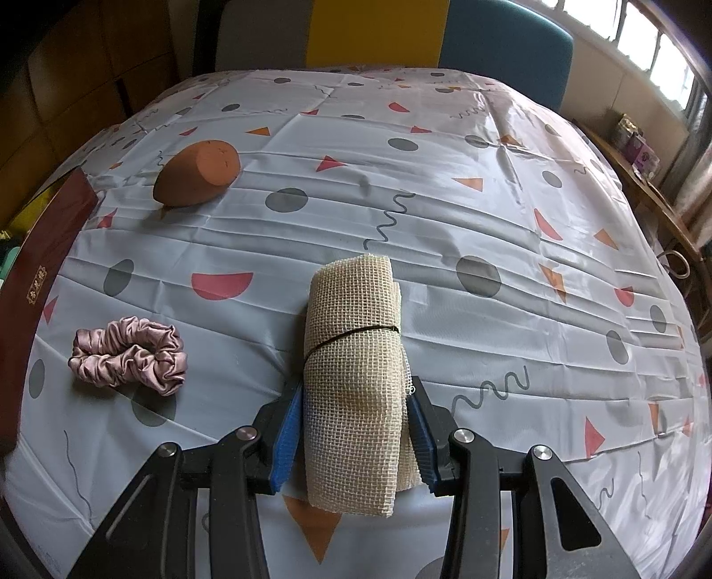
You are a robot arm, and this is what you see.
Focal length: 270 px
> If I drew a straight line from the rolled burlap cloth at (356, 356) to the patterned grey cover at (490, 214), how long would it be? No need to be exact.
17 cm
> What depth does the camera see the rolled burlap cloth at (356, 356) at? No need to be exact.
10 cm
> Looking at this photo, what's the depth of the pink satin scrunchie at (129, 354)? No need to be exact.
10 cm
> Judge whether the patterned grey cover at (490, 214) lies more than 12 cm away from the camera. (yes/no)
Yes
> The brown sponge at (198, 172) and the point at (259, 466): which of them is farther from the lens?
The brown sponge at (198, 172)
